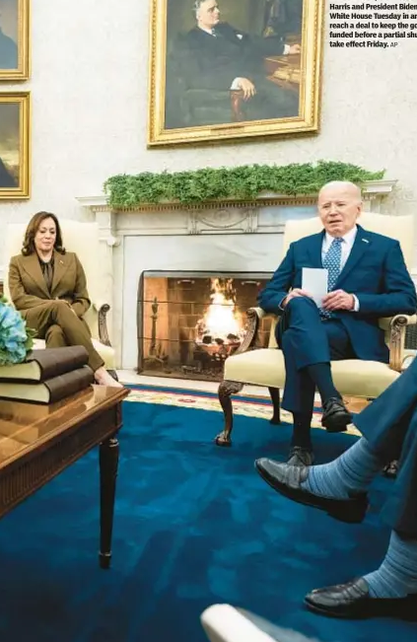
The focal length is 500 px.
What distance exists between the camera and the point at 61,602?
2.92 ft

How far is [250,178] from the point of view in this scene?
2.84m

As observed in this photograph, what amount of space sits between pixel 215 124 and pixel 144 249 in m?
0.88

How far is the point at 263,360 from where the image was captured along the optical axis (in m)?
1.77

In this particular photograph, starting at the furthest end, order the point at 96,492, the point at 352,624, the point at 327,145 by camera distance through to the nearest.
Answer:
the point at 327,145
the point at 96,492
the point at 352,624

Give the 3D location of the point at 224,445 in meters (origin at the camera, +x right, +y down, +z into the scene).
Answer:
(0.06, 0.46, 1.85)

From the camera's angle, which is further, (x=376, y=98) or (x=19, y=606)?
(x=376, y=98)

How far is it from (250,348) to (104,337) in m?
0.66

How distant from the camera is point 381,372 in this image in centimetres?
159

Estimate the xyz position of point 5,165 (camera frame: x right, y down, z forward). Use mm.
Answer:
(-1299, -996, 3217)

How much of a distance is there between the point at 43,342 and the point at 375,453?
63.4 inches

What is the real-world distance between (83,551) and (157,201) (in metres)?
2.34

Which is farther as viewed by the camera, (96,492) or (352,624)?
(96,492)

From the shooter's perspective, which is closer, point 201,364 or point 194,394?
point 194,394

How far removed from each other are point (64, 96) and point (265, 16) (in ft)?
4.04

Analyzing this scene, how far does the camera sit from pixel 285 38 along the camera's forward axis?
2.86 meters

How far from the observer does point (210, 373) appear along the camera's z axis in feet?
10.3

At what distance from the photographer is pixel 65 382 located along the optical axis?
3.36ft

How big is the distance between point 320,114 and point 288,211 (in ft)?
1.82

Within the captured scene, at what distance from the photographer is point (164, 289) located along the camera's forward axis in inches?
129

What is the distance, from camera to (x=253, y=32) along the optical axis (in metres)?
2.92

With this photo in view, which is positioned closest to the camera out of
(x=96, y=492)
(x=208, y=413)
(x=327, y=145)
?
(x=96, y=492)

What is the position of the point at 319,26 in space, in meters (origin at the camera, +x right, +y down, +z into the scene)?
(0.60, -1.60, 2.72)
